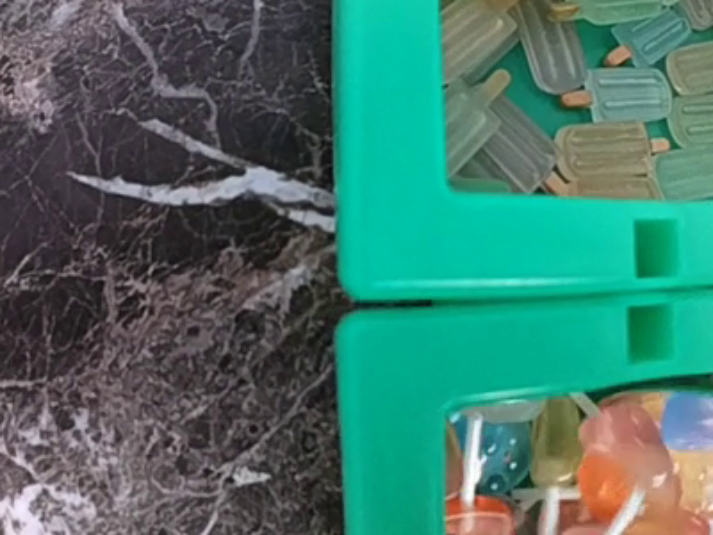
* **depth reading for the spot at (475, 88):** 13.4 cm
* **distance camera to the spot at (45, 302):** 14.0 cm
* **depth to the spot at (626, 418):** 12.1 cm
